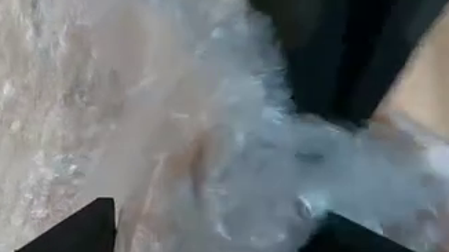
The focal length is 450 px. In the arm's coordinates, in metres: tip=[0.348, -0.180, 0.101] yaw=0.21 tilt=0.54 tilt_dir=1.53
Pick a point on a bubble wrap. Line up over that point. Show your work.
Bubble wrap: at (19, 68)
Spot straight below the gripper: (154, 220)
Gap right in the picture ≈ -0.068 m
Gap up in the picture ≈ 0.075 m
Picture right, in the arm's axes = (cos(yaw), sin(yaw)) = (cos(0.21), sin(0.21)) = (0.978, 0.208)
Picture up, in the arm's axes = (-sin(yaw), cos(yaw)) = (-0.208, 0.978)
Move = gap right × picture right + gap up × picture up = -0.068 × (0.978, 0.208) + 0.075 × (-0.208, 0.978) = (-0.082, 0.059) m
Target = tip + move = (0.348, -0.180) + (-0.082, 0.059) = (0.266, -0.121) m
Distance to move = √((-0.082)² + 0.059²) = 0.101 m
Lined up to begin with (within 0.02 m)? 0.101 ≥ 0.02, so no
